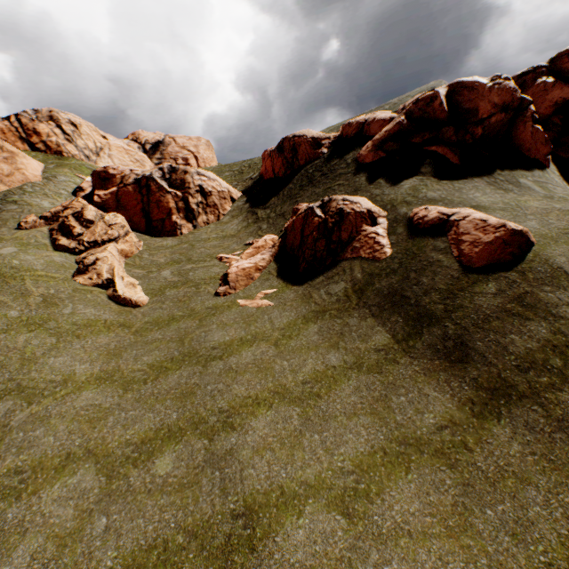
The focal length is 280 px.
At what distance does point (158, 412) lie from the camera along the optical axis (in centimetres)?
997

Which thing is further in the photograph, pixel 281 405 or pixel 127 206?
pixel 127 206

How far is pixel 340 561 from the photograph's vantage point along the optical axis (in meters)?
6.20

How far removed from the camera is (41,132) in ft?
134

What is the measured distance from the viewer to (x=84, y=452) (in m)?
8.91

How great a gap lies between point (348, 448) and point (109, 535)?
6516mm

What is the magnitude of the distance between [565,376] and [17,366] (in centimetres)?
1888

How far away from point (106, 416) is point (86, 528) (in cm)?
330

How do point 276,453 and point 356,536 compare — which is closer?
point 356,536

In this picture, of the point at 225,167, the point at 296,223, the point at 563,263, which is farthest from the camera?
the point at 225,167

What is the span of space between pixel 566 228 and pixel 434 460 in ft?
38.0

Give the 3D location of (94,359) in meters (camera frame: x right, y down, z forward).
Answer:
(-8.01, 3.17, 12.01)

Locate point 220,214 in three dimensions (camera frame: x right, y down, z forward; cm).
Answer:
(-586, -643, 2622)

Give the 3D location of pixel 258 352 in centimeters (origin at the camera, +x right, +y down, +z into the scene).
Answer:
(-109, 282, 1178)

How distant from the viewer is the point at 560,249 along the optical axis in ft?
35.7

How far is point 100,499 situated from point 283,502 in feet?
16.8

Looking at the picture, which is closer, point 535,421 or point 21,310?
point 535,421

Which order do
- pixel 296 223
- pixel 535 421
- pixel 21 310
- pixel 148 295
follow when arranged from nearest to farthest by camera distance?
pixel 535 421 → pixel 21 310 → pixel 148 295 → pixel 296 223

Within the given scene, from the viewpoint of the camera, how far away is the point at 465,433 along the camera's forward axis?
793 centimetres

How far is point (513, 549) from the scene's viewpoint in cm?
602

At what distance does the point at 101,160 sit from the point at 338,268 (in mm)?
47739

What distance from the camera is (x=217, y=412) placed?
9641 mm

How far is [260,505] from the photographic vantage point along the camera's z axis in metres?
7.11
